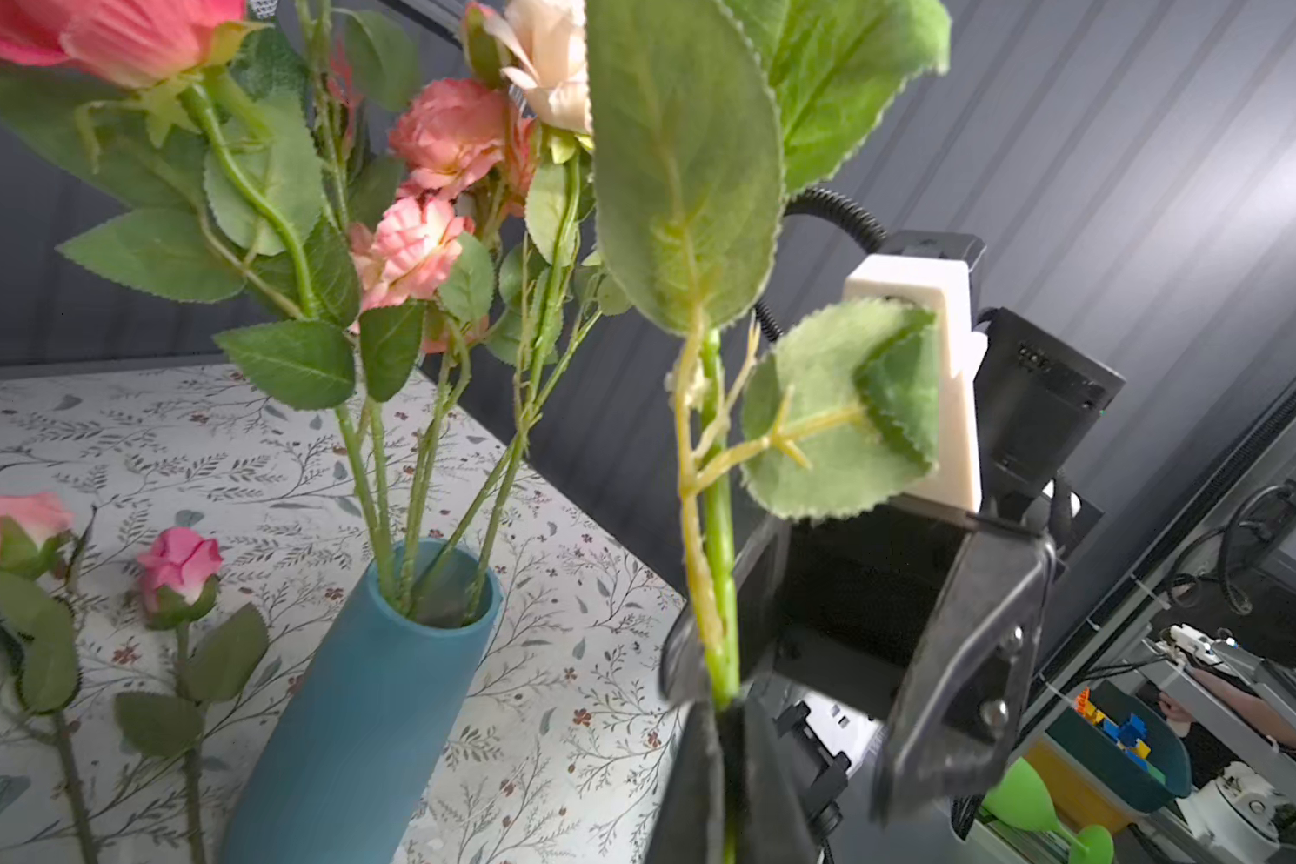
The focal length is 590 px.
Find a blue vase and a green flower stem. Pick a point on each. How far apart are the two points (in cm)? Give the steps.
Blue vase: at (360, 737), depth ~ 30.3 cm
Green flower stem: at (197, 103), depth ~ 18.7 cm
Difference in the image plane ~ 25.3 cm
Depth difference = 30.3 - 18.7 = 11.6 cm
Total distance = sqrt(difference in the image plane**2 + depth difference**2) = sqrt(25.3**2 + 11.6**2) = 27.8 cm
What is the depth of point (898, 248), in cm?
18.0
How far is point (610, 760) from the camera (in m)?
0.54
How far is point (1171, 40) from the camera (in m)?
0.60
